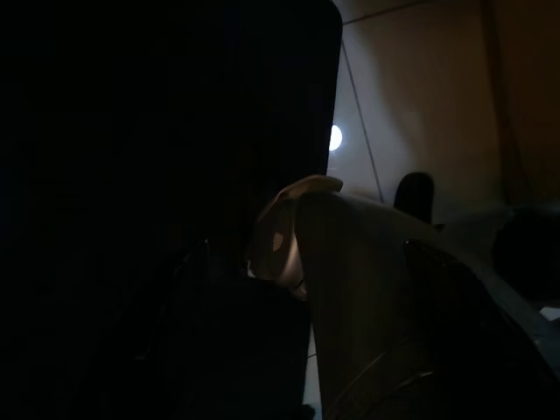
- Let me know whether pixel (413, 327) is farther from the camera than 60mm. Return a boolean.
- True
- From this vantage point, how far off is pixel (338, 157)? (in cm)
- Close to 60.3cm.
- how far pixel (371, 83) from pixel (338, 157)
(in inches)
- Approximately 5.3in.
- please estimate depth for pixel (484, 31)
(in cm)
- It's 55.2cm away.
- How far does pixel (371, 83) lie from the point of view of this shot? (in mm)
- Maybe 589mm.
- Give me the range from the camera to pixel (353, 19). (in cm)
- Its depth is about 57.6cm.
